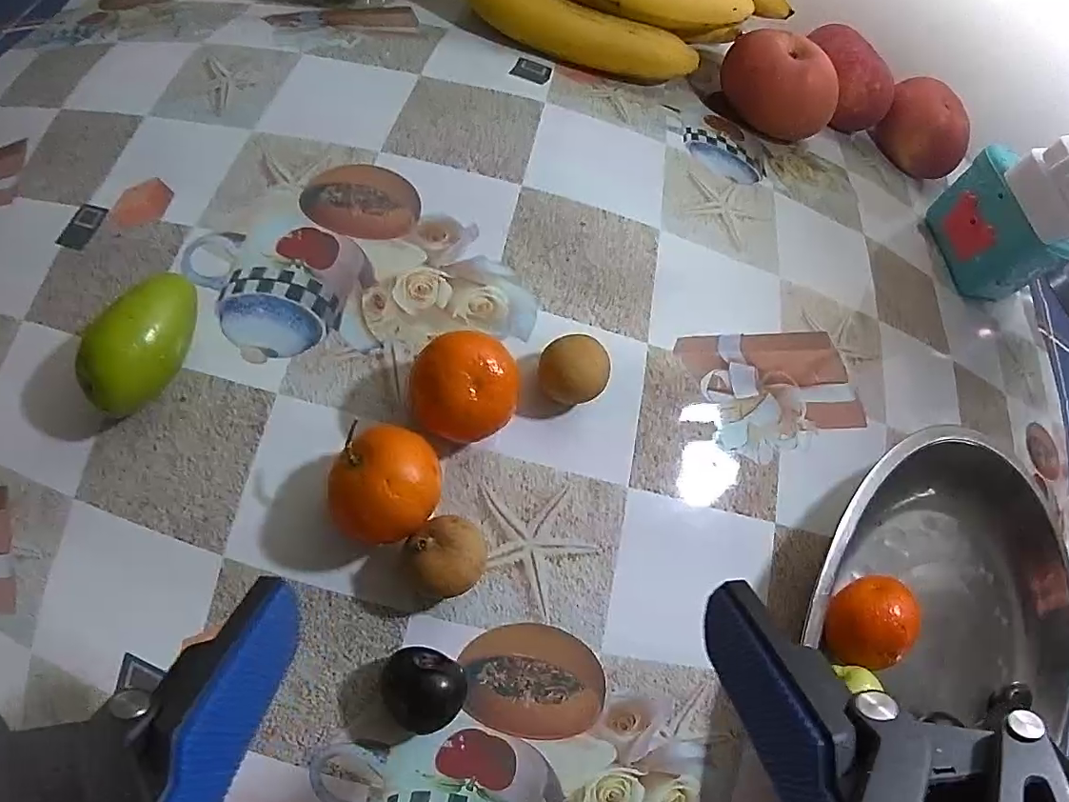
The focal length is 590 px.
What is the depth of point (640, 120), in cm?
27.7
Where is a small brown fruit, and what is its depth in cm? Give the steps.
Position in the image: (446, 551)
Edges: (416, 582), (479, 529)
Apparent size = √((479 − 416)² + (582 − 529)²) = 82 px
Real size ≈ 2.5 cm
Depth = focal length × real size / apparent size = 590 × 2.5 / 82 = 18.0 cm
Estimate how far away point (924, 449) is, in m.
0.205
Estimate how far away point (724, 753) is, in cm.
18.1
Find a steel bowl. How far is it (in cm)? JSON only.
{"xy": [949, 517], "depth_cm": 22.9}
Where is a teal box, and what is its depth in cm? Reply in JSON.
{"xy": [980, 230], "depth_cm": 26.1}
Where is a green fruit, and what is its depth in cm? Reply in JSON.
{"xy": [134, 346], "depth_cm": 16.6}
